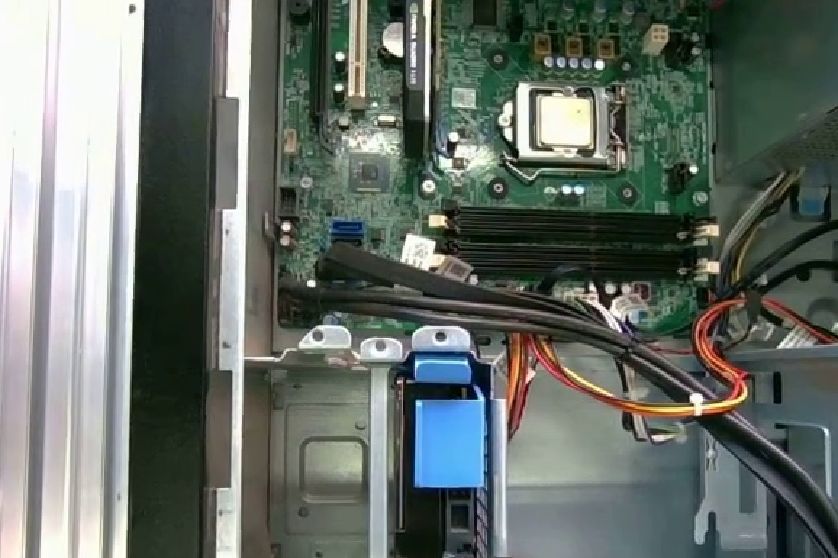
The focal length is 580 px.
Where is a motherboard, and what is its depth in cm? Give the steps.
Location: (493, 141)
Opposite edges: (279, 164), (708, 164)
Span in pixels = 708 - 279 = 429 px
Actual span ≈ 24.4 cm
Depth = focal length * actual span / span in pixels = 580 * 24.4 / 429 = 33.0 cm
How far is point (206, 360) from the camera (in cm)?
15.0
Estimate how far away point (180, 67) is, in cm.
15.1
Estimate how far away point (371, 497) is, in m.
0.171
